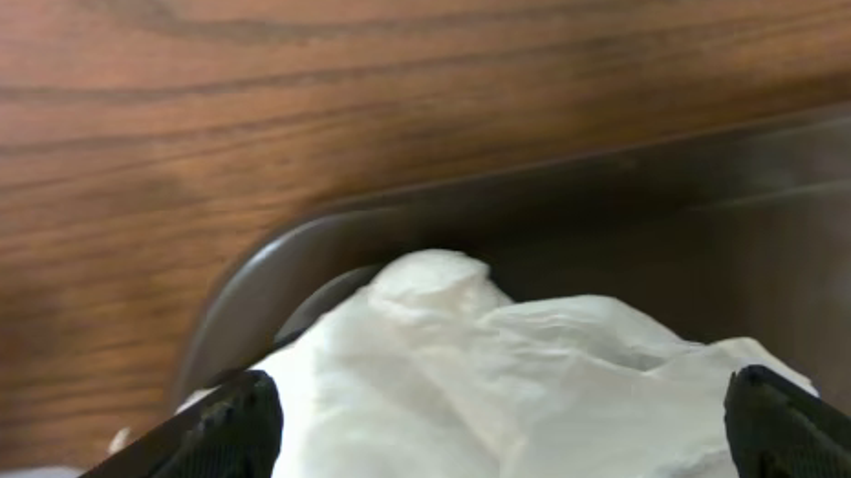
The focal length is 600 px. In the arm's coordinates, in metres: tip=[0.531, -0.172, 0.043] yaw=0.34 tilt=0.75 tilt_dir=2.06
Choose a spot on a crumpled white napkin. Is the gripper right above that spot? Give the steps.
Crumpled white napkin: at (518, 381)
Where the gripper would land: (521, 389)
Offset right in the image: about -0.002 m
Offset up in the image: about 0.002 m
Image right, in the arm's axes = (cos(yaw), sin(yaw)) = (cos(0.34), sin(0.34)) = (0.943, 0.333)
Image up, in the arm's axes = (-sin(yaw), cos(yaw)) = (-0.333, 0.943)
Move = offset right * image right + offset up * image up = -0.002 * (0.943, 0.333) + 0.002 * (-0.333, 0.943) = (-0.003, 0.001) m
New position = tip + move = (0.531, -0.172) + (-0.003, 0.001) = (0.528, -0.171) m
Length of the move = sqrt((-0.003)^2 + 0.001^2) = 0.003 m
Lined up (within 0.02 m)? 0.003 < 0.02, so yes
